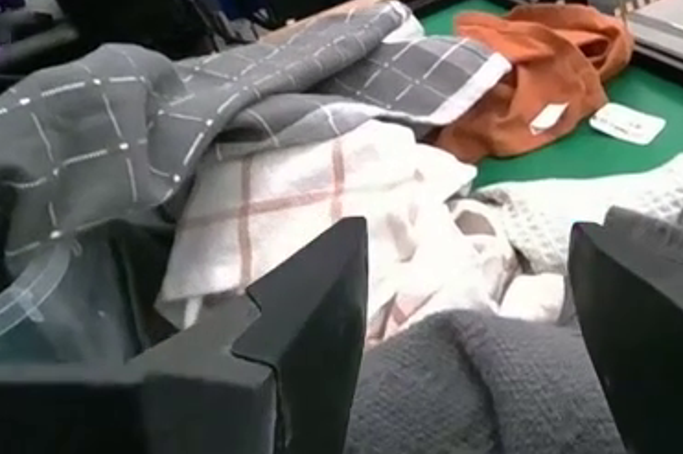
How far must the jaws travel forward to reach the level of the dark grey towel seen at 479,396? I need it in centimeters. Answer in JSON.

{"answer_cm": 3.4}

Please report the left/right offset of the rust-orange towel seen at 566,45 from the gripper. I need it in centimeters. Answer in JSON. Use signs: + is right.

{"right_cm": 11.0}

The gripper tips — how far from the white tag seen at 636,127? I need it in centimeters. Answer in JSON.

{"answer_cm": 38.6}

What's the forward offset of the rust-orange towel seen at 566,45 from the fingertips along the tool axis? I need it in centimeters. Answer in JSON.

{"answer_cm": 39.0}

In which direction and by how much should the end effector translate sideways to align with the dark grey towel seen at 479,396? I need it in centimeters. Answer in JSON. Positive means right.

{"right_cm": 0.7}

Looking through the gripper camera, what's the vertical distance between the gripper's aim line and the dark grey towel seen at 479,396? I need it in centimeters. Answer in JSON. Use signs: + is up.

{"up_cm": -6.9}

